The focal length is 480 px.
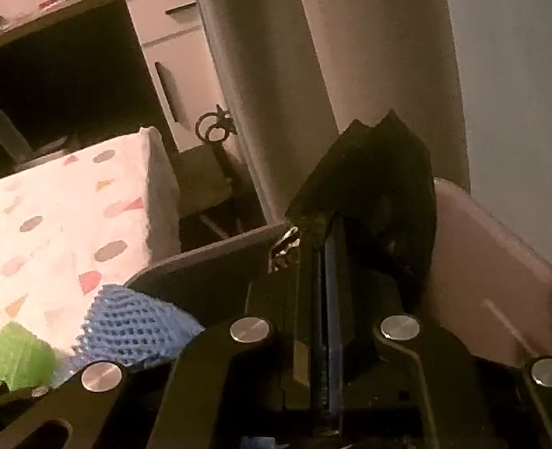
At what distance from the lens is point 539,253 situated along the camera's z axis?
0.739 ft

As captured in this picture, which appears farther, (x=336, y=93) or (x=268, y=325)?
(x=336, y=93)

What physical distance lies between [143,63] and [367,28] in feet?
4.072

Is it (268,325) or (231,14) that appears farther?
(231,14)

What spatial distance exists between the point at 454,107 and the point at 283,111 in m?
0.174

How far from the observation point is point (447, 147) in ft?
0.957

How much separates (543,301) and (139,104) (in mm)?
1439

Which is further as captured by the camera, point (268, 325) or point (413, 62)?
point (413, 62)

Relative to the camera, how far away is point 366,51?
0.909ft

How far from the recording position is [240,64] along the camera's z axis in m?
0.387

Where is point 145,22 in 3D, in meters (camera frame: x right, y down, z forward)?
(-0.381, -0.550, 1.241)

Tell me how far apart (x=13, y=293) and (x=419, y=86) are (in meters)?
0.379

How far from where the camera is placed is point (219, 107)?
4.184ft

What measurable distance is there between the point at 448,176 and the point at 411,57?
0.086m

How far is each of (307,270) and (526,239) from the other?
0.610 ft

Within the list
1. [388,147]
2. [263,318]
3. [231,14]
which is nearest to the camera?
[263,318]

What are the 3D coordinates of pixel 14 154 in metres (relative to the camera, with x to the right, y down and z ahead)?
(-0.943, -0.202, 1.540)

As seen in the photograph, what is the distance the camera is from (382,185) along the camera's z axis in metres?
0.137

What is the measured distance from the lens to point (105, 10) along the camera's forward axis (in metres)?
1.271

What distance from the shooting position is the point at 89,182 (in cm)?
53.7

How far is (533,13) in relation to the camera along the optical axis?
152mm

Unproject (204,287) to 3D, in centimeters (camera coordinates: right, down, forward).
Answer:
(-4.6, 4.2, 31.1)

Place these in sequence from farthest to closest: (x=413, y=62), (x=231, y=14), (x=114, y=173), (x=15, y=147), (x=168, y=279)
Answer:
(x=15, y=147) > (x=114, y=173) > (x=231, y=14) > (x=168, y=279) > (x=413, y=62)
